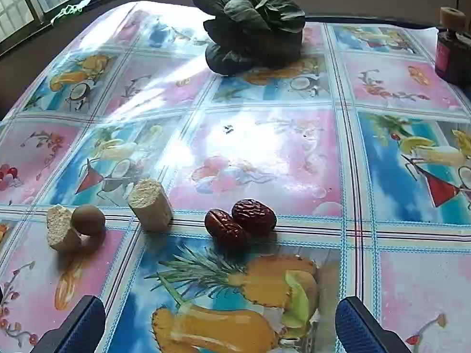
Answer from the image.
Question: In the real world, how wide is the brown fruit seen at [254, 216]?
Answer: My estimate is 1.9 centimeters.

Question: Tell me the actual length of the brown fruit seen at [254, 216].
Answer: That's around 2.8 centimeters.

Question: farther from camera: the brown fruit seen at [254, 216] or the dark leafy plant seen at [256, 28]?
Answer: The dark leafy plant, by depth.

